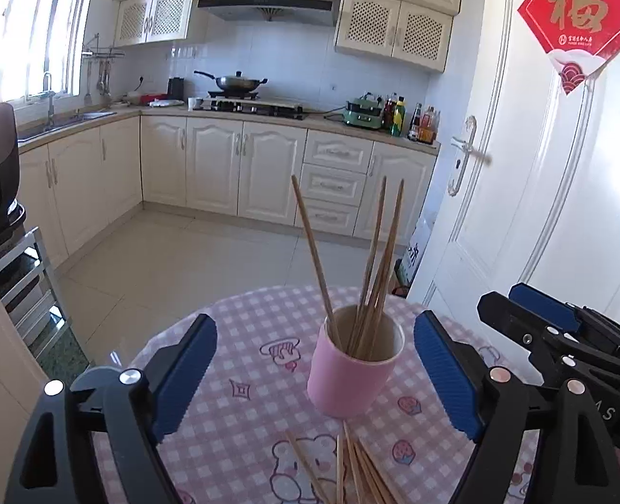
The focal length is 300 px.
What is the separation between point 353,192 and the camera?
5.978 ft

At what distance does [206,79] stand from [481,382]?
252.1 cm

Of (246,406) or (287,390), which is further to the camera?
(287,390)

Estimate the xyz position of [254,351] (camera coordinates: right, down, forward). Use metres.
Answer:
(-0.069, 0.124, 0.354)

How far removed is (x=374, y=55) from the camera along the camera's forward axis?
162.7cm

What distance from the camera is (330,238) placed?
6.568 ft

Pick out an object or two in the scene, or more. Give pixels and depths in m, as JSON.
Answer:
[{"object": "pink cup", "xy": [348, 376], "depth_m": 0.246}, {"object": "pink checked cloth", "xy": [237, 325], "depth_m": 0.386}]

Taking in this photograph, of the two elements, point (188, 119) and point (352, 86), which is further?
point (352, 86)

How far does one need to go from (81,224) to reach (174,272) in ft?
2.197

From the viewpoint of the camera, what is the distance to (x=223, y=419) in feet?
0.873

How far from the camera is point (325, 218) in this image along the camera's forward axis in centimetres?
193.5

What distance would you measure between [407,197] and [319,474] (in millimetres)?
1771

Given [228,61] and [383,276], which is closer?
[383,276]

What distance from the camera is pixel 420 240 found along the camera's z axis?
131.2 centimetres

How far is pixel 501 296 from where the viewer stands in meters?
0.135

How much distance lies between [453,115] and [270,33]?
1.452 meters

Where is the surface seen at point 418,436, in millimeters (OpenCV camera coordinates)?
(119, 208, 270)

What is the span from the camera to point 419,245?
1.313m
